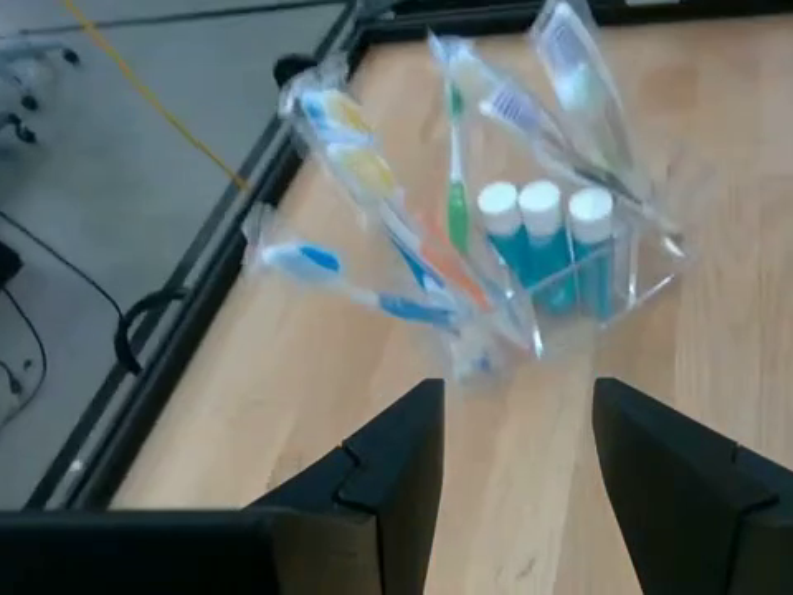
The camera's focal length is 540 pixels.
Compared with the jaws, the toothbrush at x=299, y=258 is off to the left.
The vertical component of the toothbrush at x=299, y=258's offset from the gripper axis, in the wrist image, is 0.1 inches up.
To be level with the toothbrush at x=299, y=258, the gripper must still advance 3.8 inches.
